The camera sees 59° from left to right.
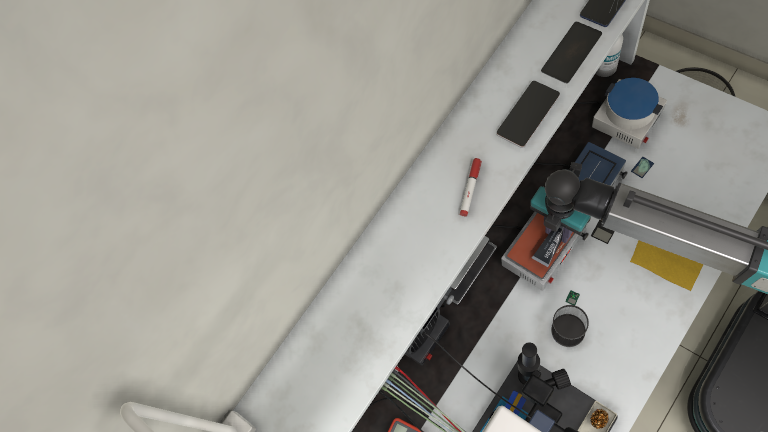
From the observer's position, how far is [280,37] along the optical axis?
3.024 feet

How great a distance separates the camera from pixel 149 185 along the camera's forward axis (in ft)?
2.799

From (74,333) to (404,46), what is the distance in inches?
28.60

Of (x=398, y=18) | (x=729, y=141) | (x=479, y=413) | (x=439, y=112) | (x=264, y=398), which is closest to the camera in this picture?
(x=398, y=18)

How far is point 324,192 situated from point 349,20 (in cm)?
34.0

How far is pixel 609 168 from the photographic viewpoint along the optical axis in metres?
1.763

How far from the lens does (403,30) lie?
3.924 feet

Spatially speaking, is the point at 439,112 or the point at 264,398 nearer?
the point at 264,398

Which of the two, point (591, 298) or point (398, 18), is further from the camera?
point (591, 298)

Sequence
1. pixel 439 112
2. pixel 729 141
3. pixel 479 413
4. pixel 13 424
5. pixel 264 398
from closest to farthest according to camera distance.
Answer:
pixel 13 424 → pixel 264 398 → pixel 439 112 → pixel 479 413 → pixel 729 141

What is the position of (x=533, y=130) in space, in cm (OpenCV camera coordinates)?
(33.2, -19.0, 150.2)

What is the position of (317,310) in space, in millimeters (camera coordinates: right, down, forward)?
(-142, 202, 1444)

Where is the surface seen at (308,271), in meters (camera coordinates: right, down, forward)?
(-0.153, 0.112, 1.370)

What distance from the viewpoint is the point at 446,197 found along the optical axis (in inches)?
58.61

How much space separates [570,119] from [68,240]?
1458mm

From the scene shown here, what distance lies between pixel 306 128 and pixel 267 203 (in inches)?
5.45

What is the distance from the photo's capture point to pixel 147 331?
3.309ft

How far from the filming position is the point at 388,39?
116.8 centimetres

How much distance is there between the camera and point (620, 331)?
1.659m

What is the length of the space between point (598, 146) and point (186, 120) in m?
1.249

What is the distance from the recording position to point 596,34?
1572 millimetres

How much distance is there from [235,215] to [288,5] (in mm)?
332

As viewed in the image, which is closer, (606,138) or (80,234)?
(80,234)
